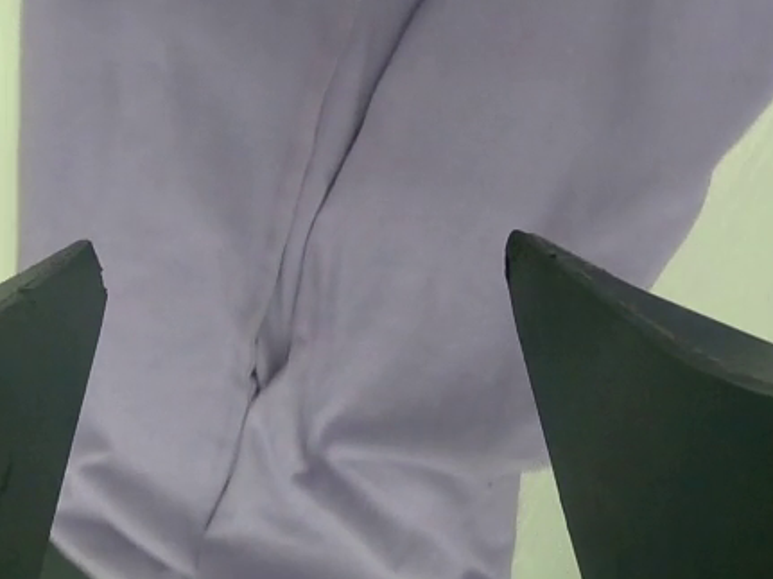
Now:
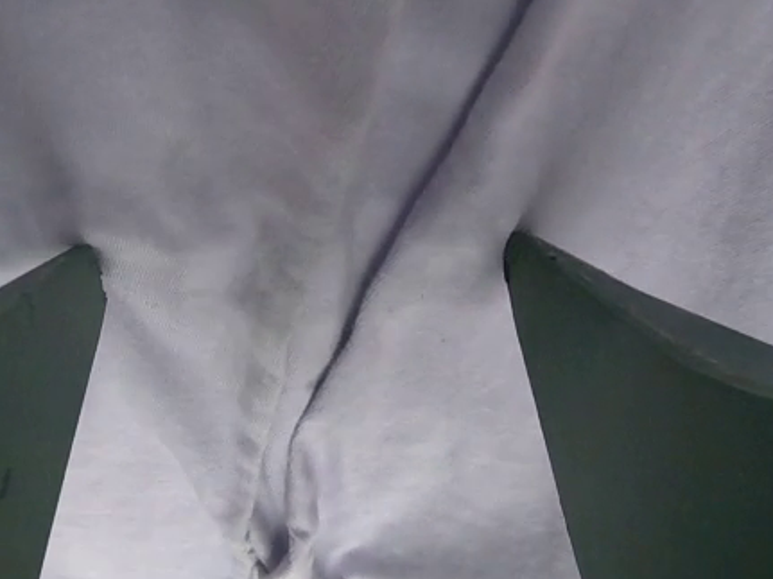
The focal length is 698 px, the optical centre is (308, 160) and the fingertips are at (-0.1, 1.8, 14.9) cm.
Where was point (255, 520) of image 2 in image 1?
[263, 329]
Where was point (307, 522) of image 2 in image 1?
[307, 328]
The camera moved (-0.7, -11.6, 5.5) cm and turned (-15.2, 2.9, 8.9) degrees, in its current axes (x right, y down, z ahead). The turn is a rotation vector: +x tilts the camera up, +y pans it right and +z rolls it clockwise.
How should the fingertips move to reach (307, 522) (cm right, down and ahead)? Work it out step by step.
In image 1: (307, 328)
Lens distortion: small
With the camera's turn undone = (307, 328) rotated by (15.2, -2.9, -8.9) degrees = (283, 141)
Parallax in y = 141 - 522 = -381 px
Pixels from centre = 141 - 160 = -19 px
Depth = (focal length * move down - pixels from centre * move ahead) / parallax = (698 * (-11.6) - (-19) * 5.5) / (-381) = (-8096.8 - (-104.5)) / (-381) = -7992.3 / (-381) = 21.0 cm
Right of the camera ≈ 0.0 cm
Down from the camera ≈ 11.1 cm
From the fingertips = (right, down, depth) - fingertips = (0.0, 11.1, 21.0) - (-0.1, 1.8, 14.9) = (0.1, 9.3, 6.1) cm
If I closed now, would that point be between the fingertips? no
